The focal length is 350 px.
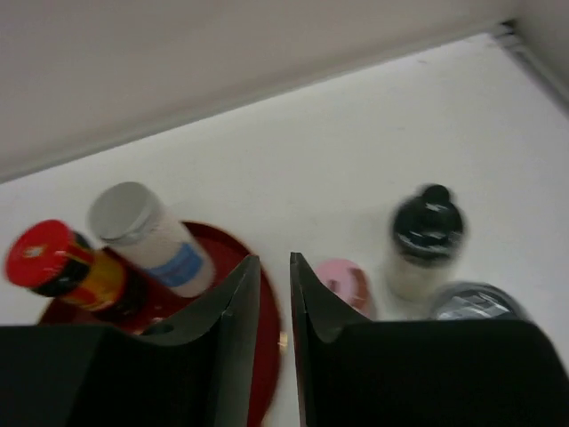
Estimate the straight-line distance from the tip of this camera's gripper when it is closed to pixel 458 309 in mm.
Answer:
137

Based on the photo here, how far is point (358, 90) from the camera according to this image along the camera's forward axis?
0.528 m

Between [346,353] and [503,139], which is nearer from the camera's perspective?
[346,353]

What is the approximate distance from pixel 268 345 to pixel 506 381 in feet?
1.144

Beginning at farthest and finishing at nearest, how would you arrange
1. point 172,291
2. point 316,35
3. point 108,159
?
point 108,159 > point 316,35 > point 172,291

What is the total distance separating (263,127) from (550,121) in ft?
1.236

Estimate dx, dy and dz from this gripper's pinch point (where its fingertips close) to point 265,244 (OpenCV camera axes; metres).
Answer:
(-0.020, 0.014, 0.276)

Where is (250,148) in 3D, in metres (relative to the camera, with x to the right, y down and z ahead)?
(-0.052, -0.100, 0.513)

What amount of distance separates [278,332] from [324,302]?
0.285 meters

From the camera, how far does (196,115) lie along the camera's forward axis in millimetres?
579

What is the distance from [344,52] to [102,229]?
17.29 inches

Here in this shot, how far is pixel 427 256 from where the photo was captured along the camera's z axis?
0.266m

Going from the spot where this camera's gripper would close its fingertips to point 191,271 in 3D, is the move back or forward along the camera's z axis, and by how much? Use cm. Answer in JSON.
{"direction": "forward", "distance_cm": 21.7}

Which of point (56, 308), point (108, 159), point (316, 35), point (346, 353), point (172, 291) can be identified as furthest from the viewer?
point (108, 159)

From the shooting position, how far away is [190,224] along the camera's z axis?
0.433m

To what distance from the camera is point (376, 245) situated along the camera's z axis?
1.292 ft

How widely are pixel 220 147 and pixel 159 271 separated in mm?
247

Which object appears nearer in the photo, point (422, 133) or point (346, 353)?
point (346, 353)

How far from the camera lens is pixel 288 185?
0.463 m

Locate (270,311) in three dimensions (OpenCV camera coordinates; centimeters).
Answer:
(-1.6, 10.1, 37.3)

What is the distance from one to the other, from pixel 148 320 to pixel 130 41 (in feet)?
1.202

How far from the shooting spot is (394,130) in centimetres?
47.3

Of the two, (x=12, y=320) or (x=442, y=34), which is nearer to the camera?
(x=12, y=320)

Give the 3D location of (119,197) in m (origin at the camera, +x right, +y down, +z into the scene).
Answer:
(-0.144, -0.017, 0.301)

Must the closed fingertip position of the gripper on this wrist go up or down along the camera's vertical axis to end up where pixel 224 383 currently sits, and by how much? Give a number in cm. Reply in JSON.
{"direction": "down", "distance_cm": 1.7}

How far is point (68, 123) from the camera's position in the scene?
0.562 m

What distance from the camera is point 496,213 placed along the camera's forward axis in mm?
382
